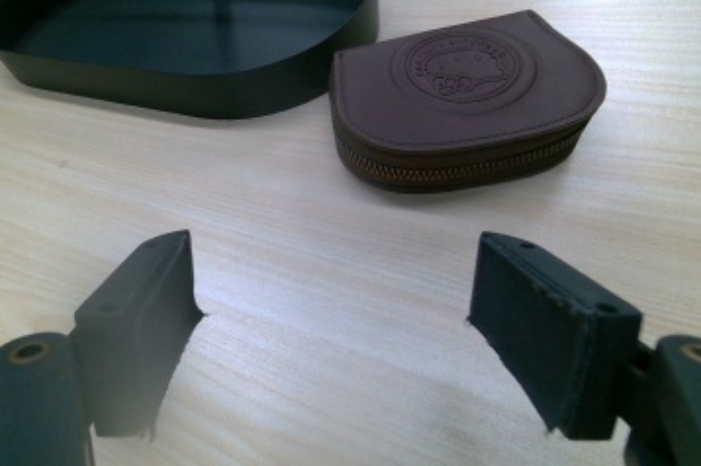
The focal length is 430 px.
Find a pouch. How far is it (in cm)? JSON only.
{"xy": [467, 100], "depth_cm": 17.1}
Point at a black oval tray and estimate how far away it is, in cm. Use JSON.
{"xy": [216, 57], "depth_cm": 27.0}
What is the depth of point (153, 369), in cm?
7.7
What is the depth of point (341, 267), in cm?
16.9
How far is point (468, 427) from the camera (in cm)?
12.9
